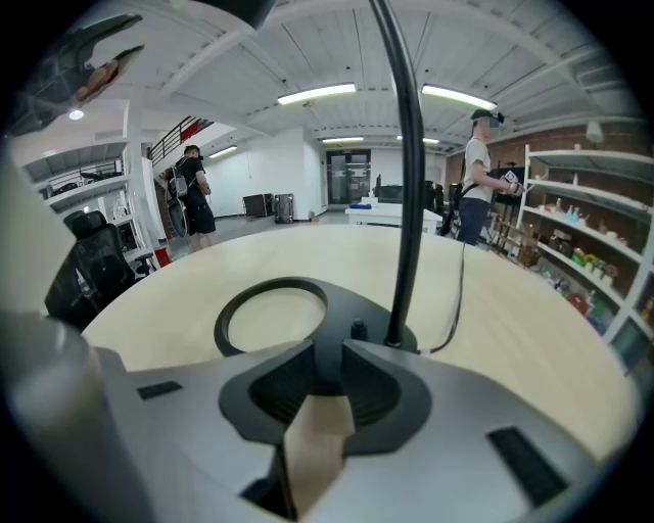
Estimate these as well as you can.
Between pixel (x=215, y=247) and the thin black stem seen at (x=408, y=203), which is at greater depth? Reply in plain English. pixel (x=215, y=247)
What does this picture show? It shows a gripper's wide-angle view of a black stand on a light-coloured table, with two people and shelves in the room behind it.
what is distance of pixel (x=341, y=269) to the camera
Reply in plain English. Its depth is about 0.263 m.
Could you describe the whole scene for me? A fisheye view looks out past a gripper over a pale, rounded tabletop that holds a dark base with a ring-shaped opening and a tall black pole. Beyond it is a bright white room with strip lights, where one person in black stands on the left and another in a light shirt and headgear stands on the right. White shelves line both sides, with many small items on the right-hand ones.
